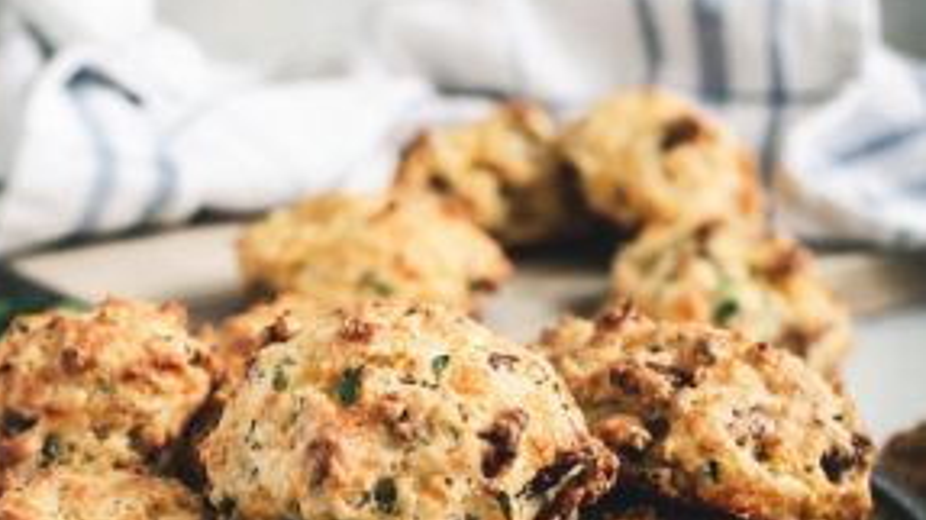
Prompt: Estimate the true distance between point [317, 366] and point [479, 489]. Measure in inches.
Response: About 1.6 in

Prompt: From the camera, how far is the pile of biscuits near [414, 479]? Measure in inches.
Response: About 19.6 in

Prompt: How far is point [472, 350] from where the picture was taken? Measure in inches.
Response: About 20.4 in

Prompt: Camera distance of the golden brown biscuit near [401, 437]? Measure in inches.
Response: About 19.7 in

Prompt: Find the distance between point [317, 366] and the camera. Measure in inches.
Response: About 20.3 in

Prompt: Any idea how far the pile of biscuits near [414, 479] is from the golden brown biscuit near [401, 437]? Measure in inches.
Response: About 0.3 in

